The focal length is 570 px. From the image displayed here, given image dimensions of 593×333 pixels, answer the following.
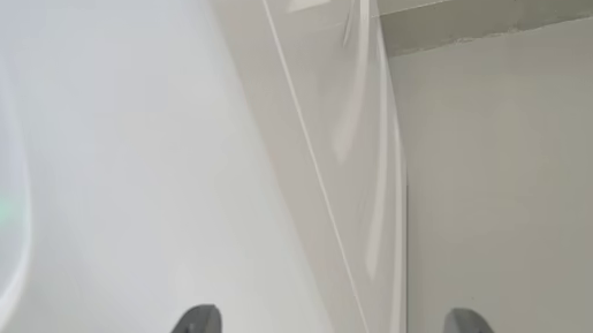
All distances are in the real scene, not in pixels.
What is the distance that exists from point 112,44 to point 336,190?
0.14 meters

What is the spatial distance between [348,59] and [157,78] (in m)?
0.21

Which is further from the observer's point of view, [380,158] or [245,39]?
[380,158]

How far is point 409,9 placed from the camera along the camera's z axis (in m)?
0.86

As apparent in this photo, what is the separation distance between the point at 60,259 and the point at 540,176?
0.55 metres

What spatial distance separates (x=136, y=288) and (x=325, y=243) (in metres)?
0.08

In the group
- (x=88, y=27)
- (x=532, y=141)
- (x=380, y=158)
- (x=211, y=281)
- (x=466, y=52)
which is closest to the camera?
(x=88, y=27)

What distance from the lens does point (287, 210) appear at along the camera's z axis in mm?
205

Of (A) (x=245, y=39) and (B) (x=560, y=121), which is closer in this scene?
(A) (x=245, y=39)

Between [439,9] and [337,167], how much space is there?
63.9 centimetres

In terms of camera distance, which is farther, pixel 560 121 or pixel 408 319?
pixel 560 121

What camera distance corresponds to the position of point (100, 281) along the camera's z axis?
23.8 cm

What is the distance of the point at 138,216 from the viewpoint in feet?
0.69

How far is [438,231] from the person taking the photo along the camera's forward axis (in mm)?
605

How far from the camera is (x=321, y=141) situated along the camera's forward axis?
0.860ft

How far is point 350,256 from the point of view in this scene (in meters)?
0.29

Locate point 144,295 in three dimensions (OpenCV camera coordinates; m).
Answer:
(-0.065, 0.056, 0.240)

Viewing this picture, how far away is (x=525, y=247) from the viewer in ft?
1.82

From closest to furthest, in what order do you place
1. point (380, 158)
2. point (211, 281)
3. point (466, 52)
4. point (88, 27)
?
point (88, 27)
point (211, 281)
point (380, 158)
point (466, 52)

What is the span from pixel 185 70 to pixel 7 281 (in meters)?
0.16

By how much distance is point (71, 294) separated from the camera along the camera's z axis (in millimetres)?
246

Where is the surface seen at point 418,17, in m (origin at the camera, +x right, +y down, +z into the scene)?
(0.180, -0.217, 0.862)

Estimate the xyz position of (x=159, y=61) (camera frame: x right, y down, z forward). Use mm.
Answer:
(-40, -30, 170)
